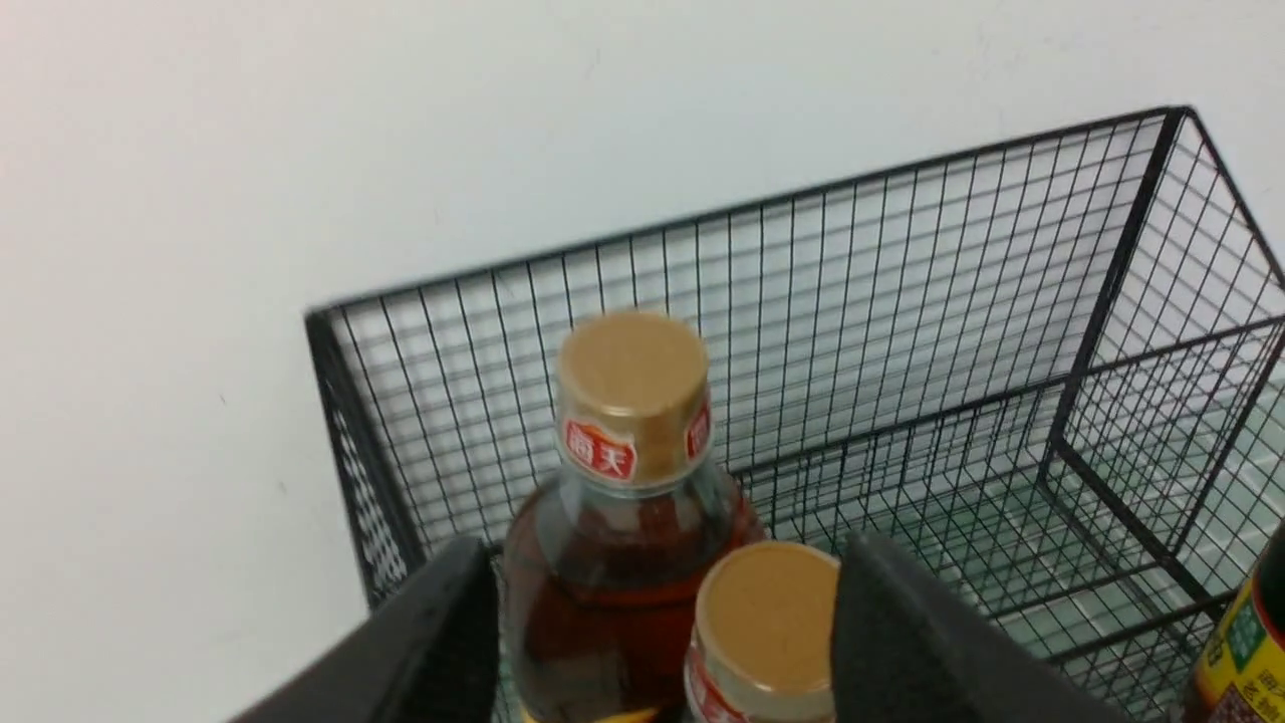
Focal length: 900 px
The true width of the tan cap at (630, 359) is 31 millimetres.
